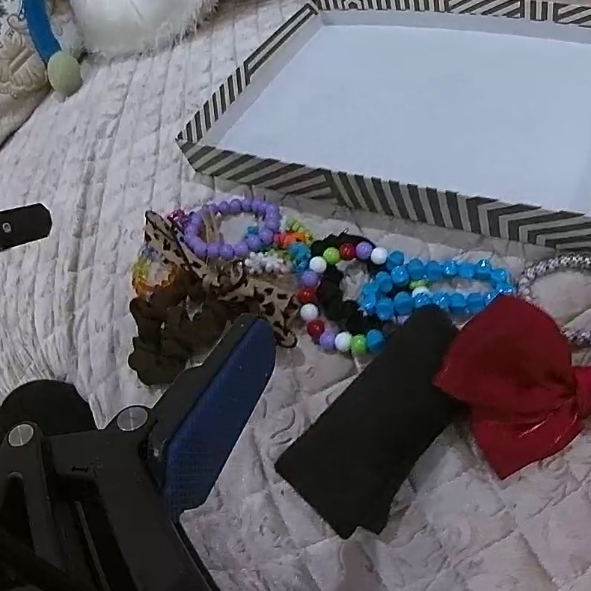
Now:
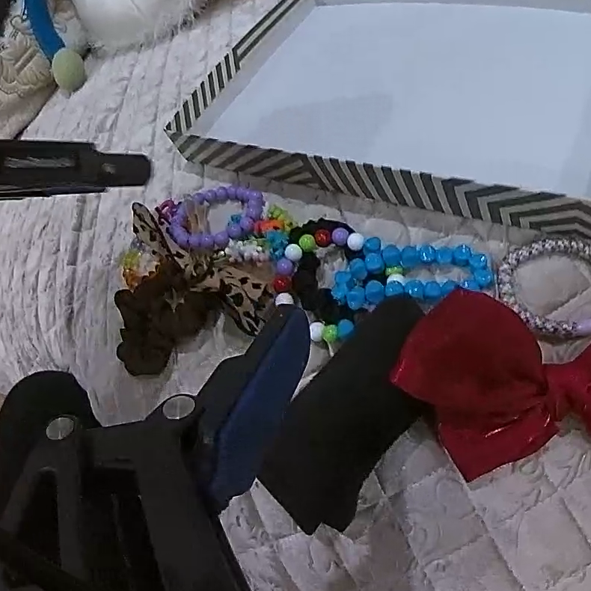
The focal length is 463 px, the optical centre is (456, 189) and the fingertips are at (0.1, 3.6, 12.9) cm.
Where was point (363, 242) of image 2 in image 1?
[386, 256]
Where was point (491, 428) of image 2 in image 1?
[524, 428]
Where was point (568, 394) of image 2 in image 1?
out of view
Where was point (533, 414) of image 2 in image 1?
[560, 414]
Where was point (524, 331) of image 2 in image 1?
[558, 336]
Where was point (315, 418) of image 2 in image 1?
[355, 423]
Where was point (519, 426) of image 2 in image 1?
[548, 426]
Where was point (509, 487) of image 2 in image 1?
[537, 484]
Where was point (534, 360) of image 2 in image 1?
[565, 363]
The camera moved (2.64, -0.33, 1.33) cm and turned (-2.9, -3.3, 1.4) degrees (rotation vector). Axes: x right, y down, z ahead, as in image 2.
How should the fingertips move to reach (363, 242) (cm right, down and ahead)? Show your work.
Same point in image 1: (386, 256)
Lens distortion: small
With the camera's turn undone = (386, 256) rotated by (2.9, 3.3, -1.4) degrees = (415, 233)
Shift in x = 415 - 363 = 52 px
Pixels from centre = 415 - 456 = -41 px
Depth = (focal length × move right - pixels from centre × move ahead) / shift = (463 × 2.64 - (-41) × 1.33) / 52 = (1222.32 - (-54.53)) / 52 = 1276.85 / 52 = 24.6 cm
Right of the camera = (x - centre x) × depth / focal length = (363 - 456) × 24.6 / 463 = -4.9 cm
Down from the camera = (y - centre y) × depth / focal length = (242 - 189) × 24.6 / 463 = 2.8 cm
From the fingertips = (right, down, depth) - fingertips = (-4.9, 2.8, 24.6) - (0.1, 3.6, 12.9) = (-5.0, -0.8, 11.7) cm
Between the fingers? no
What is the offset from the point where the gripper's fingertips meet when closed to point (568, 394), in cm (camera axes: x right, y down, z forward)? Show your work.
Same point in image 1: out of view, so can't triangulate
Estimated depth ≈ 15.8 cm
Right of the camera ≈ 4.2 cm
Down from the camera ≈ 7.7 cm
From the fingertips = (right, down, depth) - fingertips = (4.2, 7.7, 15.8) - (0.1, 3.6, 12.9) = (4.1, 4.1, 2.9) cm
Between the fingers? no
